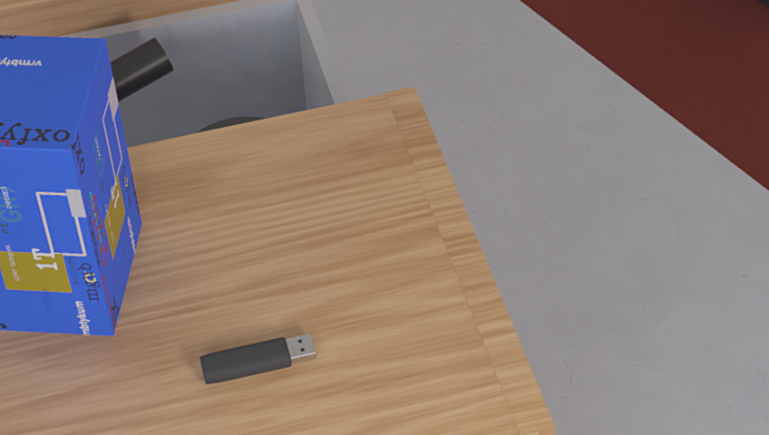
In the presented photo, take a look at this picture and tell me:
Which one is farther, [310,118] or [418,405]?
[310,118]

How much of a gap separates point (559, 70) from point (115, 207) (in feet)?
2.334

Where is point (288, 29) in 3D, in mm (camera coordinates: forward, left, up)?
(1095, 58, 115)

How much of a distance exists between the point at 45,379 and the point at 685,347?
23.01 inches

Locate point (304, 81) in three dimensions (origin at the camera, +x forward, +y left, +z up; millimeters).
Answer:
(1127, 50, 86)

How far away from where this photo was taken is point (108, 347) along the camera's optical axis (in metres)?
0.839

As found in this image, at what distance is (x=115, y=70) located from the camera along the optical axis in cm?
101.1

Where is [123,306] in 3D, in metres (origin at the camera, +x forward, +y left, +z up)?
(0.855, 0.124, -0.043)

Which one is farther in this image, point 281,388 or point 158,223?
point 158,223

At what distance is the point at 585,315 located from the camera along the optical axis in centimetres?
130.2

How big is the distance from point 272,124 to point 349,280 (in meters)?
0.117

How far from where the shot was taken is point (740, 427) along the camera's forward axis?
1.230 meters

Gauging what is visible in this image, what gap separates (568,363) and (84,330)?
0.512 m

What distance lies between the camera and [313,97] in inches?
43.33

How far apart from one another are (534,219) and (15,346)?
604mm

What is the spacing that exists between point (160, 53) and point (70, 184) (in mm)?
259

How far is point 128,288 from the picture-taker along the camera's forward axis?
2.832 feet

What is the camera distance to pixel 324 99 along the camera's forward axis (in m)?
1.054

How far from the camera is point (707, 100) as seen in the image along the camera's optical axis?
2753 millimetres

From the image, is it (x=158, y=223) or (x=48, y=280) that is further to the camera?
(x=158, y=223)

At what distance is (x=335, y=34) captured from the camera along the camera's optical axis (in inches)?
59.96
